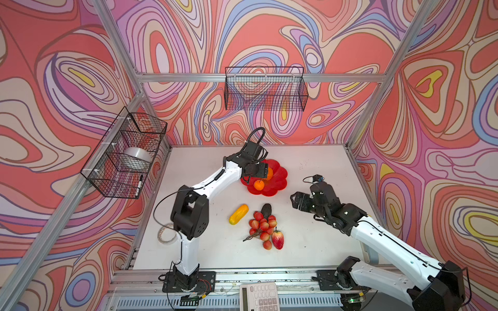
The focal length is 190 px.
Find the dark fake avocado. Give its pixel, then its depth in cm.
(266, 210), 90.6 cm
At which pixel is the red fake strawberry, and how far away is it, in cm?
(277, 237), 82.0 cm
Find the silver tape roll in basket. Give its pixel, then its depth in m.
(134, 158), 0.714 m
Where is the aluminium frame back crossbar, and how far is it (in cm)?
(139, 77), 90.7 cm
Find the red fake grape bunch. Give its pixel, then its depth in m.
(261, 227), 0.811 m
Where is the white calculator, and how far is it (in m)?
(252, 295), 0.697 m
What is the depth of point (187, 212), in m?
0.527
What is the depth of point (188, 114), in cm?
110.5
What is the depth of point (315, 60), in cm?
89.9
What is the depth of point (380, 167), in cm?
98.5
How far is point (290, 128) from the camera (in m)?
1.197
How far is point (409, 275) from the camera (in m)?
0.437
